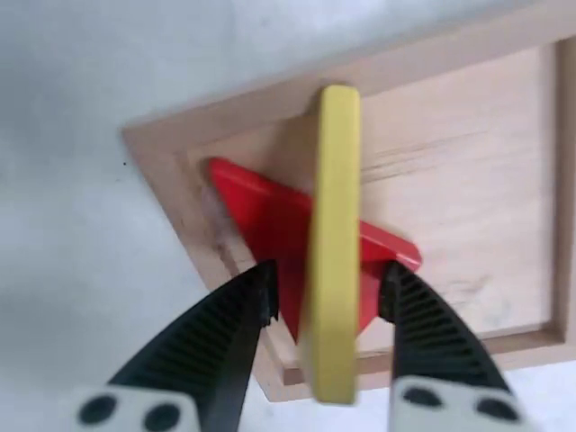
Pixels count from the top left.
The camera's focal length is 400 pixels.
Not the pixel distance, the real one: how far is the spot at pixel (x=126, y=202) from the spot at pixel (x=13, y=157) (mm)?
33 mm
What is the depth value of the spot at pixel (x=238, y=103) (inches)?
4.2 in
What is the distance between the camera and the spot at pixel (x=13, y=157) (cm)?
11.6 cm
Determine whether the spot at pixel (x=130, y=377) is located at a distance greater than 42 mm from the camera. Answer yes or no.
Yes
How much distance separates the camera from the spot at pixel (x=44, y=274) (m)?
0.144 m
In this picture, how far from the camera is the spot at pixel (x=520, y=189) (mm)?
122 mm
